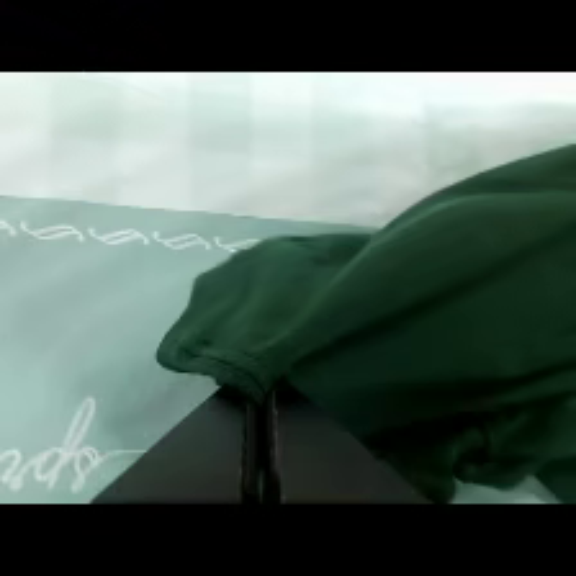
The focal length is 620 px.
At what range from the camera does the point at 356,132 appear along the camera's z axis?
391 mm

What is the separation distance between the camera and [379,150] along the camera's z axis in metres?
0.391

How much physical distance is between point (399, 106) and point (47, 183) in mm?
226

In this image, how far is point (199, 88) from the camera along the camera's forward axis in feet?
1.229

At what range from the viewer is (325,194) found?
37.4 cm

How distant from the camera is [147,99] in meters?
0.365

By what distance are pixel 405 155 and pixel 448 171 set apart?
1.21 inches

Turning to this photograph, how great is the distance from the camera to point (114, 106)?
0.359 m

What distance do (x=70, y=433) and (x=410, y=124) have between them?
0.279 meters

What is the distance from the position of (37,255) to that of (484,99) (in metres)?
0.308

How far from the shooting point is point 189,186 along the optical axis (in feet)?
1.168

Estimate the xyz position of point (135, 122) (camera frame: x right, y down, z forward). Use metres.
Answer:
(-0.078, -0.102, 0.359)

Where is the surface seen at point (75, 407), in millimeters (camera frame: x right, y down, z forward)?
(-96, 55, 309)

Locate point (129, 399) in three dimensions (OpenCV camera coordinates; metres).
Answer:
(-0.071, 0.052, 0.316)

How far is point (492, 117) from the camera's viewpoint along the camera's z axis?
41.8 cm

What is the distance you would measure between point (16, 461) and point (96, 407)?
4.4cm

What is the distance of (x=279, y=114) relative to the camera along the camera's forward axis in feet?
1.254

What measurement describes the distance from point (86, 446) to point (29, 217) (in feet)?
0.409
